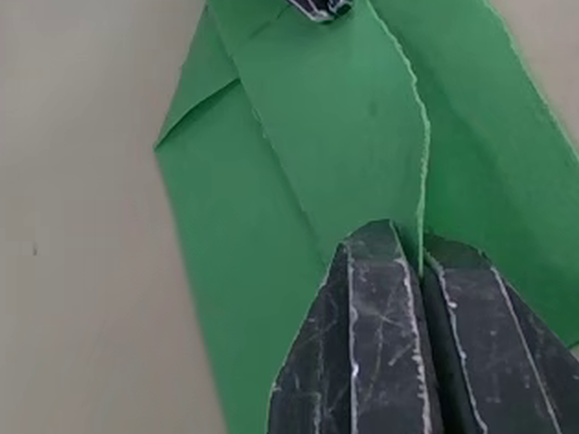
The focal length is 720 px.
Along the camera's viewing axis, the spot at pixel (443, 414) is 65 millimetres out.
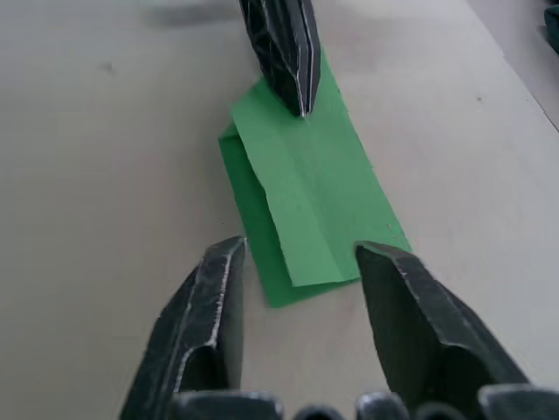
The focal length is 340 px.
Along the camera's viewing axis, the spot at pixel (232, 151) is 144 millimetres out.
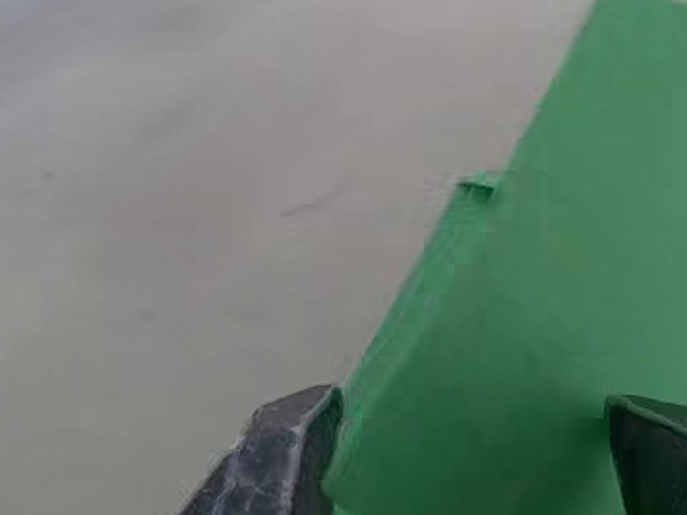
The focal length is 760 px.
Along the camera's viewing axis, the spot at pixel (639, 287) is 108 millimetres out.
